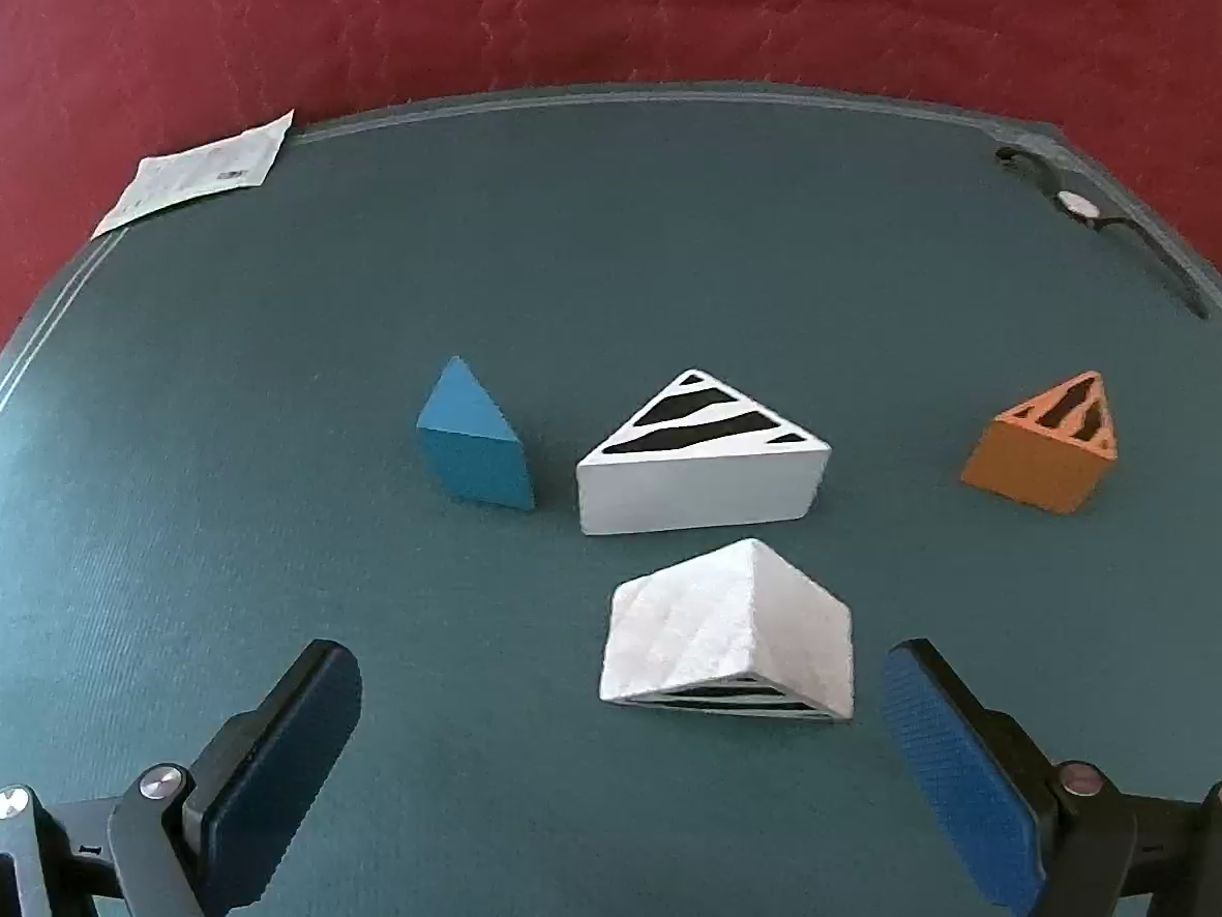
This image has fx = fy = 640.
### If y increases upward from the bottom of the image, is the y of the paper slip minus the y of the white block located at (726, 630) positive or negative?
positive

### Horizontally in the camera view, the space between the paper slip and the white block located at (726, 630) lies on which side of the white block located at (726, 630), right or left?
left

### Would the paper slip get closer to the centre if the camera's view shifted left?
yes

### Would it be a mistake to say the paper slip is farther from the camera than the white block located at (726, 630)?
no

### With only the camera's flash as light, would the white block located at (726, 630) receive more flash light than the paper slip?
yes

